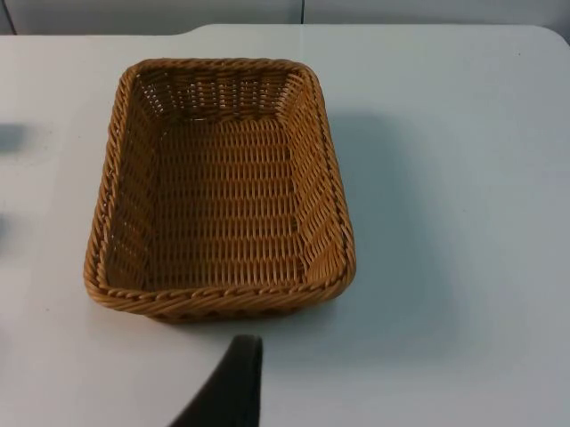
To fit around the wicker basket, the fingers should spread one hundred ninety-two millimetres.
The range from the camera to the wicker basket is four hundred ninety-five millimetres.
